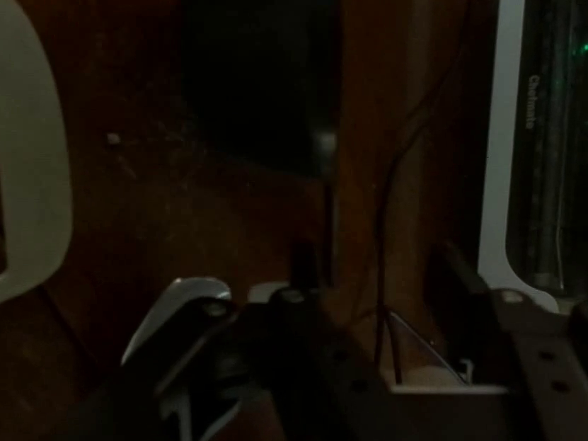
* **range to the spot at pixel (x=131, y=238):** 17.0 centimetres
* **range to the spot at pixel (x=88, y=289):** 15.8 centimetres
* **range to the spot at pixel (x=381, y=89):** 29.8 centimetres
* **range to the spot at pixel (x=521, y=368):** 9.4 centimetres
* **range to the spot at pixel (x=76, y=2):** 15.0 centimetres
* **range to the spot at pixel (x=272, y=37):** 14.9 centimetres
